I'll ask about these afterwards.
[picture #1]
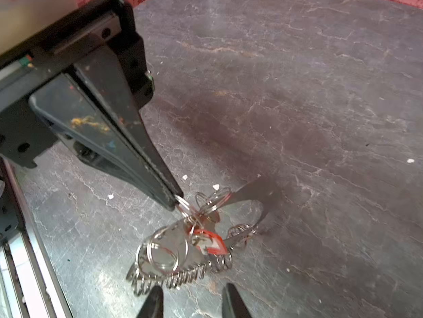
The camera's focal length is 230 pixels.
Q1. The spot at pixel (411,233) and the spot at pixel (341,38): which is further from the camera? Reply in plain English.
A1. Of the two, the spot at pixel (411,233) and the spot at pixel (341,38), the farther is the spot at pixel (341,38).

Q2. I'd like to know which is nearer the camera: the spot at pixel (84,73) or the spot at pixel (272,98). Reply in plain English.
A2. Between the spot at pixel (84,73) and the spot at pixel (272,98), the one that comes first in depth is the spot at pixel (84,73).

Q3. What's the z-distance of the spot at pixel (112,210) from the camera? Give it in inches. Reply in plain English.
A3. The spot at pixel (112,210) appears at a camera distance of 12.5 in.

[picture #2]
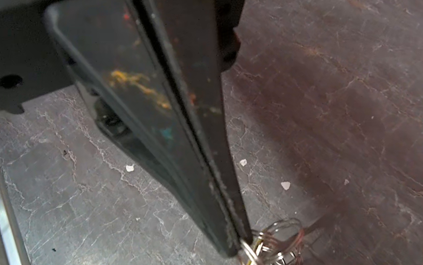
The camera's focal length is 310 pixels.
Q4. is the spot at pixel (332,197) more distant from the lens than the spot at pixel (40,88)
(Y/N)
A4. Y

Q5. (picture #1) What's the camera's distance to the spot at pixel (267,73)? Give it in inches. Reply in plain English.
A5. The estimated depth of the spot at pixel (267,73) from the camera is 16.3 in.

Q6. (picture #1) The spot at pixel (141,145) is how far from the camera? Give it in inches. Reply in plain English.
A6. Judging by eye, the spot at pixel (141,145) is 4.4 in from the camera.

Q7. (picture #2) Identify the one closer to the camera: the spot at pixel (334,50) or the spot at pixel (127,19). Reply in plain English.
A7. Of the spot at pixel (334,50) and the spot at pixel (127,19), the lower depth value goes to the spot at pixel (127,19).

